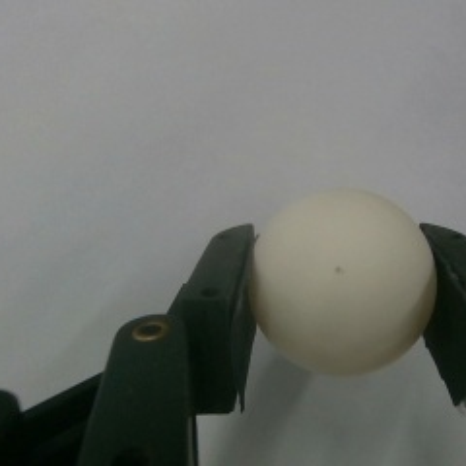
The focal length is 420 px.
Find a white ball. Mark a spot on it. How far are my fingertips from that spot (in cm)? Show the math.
Where the fingertips would meet: pixel (331, 261), depth ~ 11.4 cm
White ball: pixel (342, 286), depth ~ 6.6 cm
Ahead = object depth - fingertip depth = 6.6 - 11.4 = -4.8 cm
Right of the fingertips ~ -0.2 cm
Down from the fingertips ~ 0.1 cm
Total distance = sqrt(ahead**2 + right**2 + down**2) = sqrt((-4.8)**2 + (-0.2)**2 + 0.1**2) = 4.8 cm
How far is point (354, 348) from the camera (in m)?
0.07
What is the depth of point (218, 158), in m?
0.17
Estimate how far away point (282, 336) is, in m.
0.07
